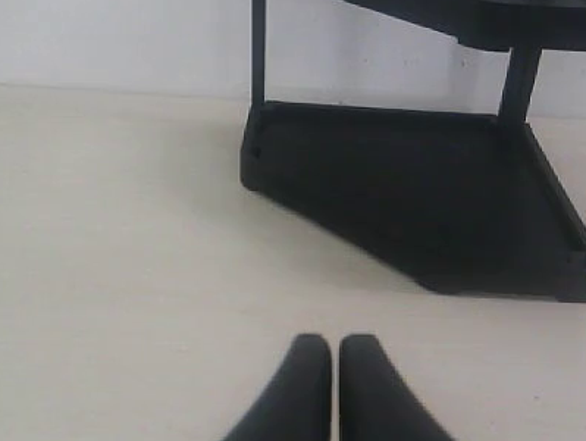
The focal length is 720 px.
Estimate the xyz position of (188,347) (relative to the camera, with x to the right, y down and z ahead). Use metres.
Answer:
(-0.057, 0.070, 0.402)

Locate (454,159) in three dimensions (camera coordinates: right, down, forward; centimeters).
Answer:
(13.1, -4.9, 57.8)

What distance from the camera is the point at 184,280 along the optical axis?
1.484 feet

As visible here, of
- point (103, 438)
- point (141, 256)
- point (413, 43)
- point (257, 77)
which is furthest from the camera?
point (413, 43)

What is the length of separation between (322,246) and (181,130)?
8.12 inches

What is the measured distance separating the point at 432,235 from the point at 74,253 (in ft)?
0.76

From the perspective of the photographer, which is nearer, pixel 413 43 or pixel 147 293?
pixel 147 293

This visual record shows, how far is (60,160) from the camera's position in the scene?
574mm

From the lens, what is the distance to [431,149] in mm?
594

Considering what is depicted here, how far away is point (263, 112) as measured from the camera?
0.62m

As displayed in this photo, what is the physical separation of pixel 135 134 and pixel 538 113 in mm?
370

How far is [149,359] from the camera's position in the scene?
394mm

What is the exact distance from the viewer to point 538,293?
0.44m

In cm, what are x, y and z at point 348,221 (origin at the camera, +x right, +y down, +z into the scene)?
(3.8, 0.1, 49.1)

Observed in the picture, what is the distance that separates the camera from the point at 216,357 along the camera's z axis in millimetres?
395

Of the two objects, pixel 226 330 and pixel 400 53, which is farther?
pixel 400 53

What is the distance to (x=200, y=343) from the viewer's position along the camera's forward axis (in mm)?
404

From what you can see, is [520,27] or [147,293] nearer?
[520,27]

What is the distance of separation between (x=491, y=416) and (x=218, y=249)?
209mm

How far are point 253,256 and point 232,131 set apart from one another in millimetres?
189

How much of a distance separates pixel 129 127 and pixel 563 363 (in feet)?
1.33

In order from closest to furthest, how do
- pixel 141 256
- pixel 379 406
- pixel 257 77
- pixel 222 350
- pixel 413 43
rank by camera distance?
pixel 379 406
pixel 222 350
pixel 141 256
pixel 257 77
pixel 413 43

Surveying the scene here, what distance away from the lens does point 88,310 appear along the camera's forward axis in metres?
0.43
